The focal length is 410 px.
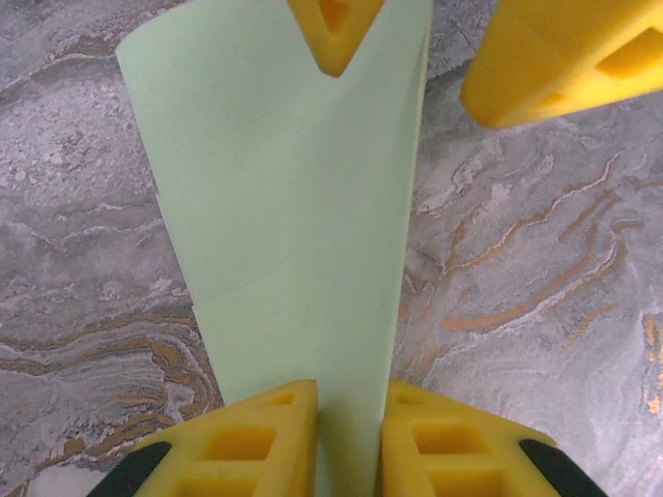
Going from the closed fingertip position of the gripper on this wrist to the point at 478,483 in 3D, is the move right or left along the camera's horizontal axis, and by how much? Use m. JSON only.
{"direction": "right", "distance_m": 0.019}

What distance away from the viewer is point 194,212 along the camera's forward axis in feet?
0.399

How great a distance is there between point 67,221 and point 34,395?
2.05 inches

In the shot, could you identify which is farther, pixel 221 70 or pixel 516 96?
pixel 221 70

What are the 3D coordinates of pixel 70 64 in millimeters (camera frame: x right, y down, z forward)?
(-101, -70, 152)

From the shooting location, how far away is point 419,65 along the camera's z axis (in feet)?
0.418

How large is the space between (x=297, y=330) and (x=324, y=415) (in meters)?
0.023

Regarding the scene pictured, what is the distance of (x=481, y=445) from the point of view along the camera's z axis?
2.50 inches

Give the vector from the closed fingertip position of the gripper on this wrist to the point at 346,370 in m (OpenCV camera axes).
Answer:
(0.001, -0.006, 0.005)

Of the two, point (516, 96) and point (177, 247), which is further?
point (177, 247)

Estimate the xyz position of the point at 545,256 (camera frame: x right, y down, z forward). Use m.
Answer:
(0.056, 0.002, 0.109)

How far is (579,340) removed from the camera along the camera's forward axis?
100 mm

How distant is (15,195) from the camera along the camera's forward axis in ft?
0.438

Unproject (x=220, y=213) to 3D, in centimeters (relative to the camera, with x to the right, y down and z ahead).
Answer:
(-3.4, -1.0, 11.9)

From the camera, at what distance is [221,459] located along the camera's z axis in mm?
68

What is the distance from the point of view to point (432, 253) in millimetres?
112

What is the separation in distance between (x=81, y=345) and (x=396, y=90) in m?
0.118

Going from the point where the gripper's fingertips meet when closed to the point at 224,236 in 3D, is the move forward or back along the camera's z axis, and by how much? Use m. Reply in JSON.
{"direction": "forward", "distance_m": 0.024}

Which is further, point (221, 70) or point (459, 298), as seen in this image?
point (221, 70)

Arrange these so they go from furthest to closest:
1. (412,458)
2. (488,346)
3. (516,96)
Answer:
(488,346) > (516,96) > (412,458)

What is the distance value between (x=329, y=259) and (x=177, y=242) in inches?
1.84

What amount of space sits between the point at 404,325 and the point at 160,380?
66 mm

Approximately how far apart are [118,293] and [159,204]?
29 millimetres

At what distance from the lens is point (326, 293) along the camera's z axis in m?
0.108

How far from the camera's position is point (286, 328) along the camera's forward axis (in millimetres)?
106

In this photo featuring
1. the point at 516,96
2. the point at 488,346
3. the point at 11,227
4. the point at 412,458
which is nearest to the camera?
the point at 412,458

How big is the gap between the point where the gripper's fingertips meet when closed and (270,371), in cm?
2.1
